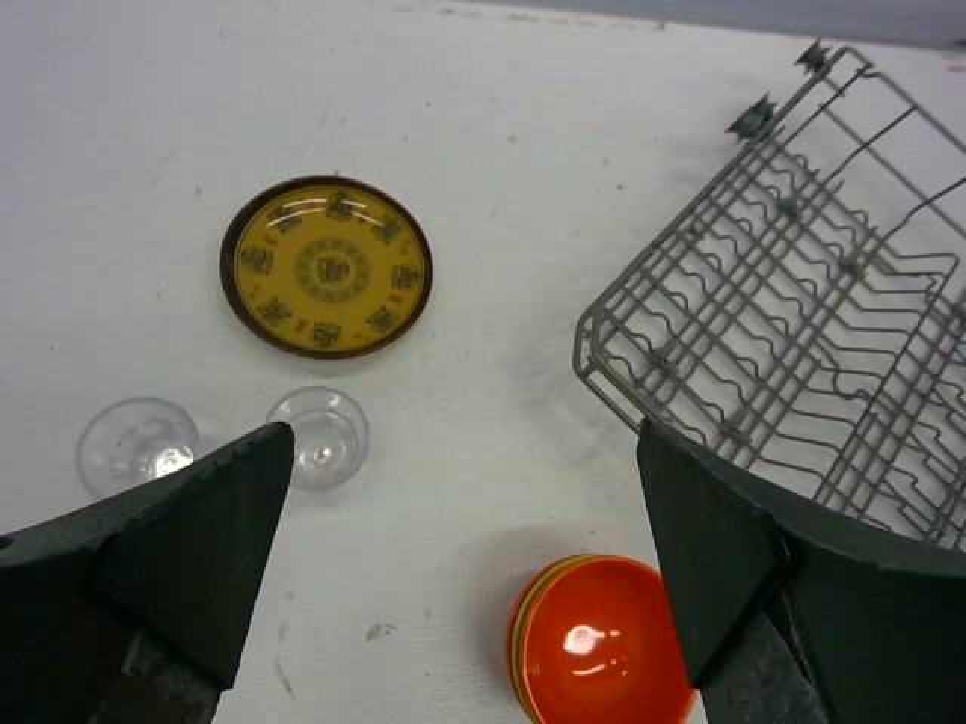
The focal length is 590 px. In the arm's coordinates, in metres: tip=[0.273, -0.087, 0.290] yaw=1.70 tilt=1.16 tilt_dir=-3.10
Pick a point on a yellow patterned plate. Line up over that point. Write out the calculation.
Yellow patterned plate: pixel (326, 264)
Spot straight below the gripper: (395, 524)
Error right in the image: about -0.060 m
Error up in the image: about 0.187 m
Image right, in the arm's axes = (cos(yaw), sin(yaw)) = (cos(1.70), sin(1.70)) = (-0.129, 0.992)
Image up, in the arm's axes = (-sin(yaw), cos(yaw)) = (-0.992, -0.129)
Move = error right * image right + error up * image up = -0.060 * (-0.129, 0.992) + 0.187 * (-0.992, -0.129) = (-0.178, -0.084) m
New position = tip + move = (0.273, -0.087) + (-0.178, -0.084) = (0.095, -0.171) m
Length of the move = sqrt((-0.178)^2 + (-0.084)^2) = 0.197 m
Lined up already (within 0.02 m)? 0.197 >= 0.02, so no
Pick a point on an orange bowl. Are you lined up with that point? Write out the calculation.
Orange bowl: pixel (601, 659)
Spot straight below the gripper: (395, 524)
Error right in the image: about 0.129 m
Error up in the image: about -0.085 m
Image right, in the arm's axes = (cos(yaw), sin(yaw)) = (cos(1.70), sin(1.70)) = (-0.129, 0.992)
Image up, in the arm's axes = (-sin(yaw), cos(yaw)) = (-0.992, -0.129)
Move = error right * image right + error up * image up = 0.129 * (-0.129, 0.992) + (-0.085) * (-0.992, -0.129) = (0.068, 0.139) m
New position = tip + move = (0.273, -0.087) + (0.068, 0.139) = (0.341, 0.052) m
Length of the move = sqrt(0.068^2 + 0.139^2) = 0.155 m
Lined up (within 0.02 m)? 0.155 >= 0.02, so no
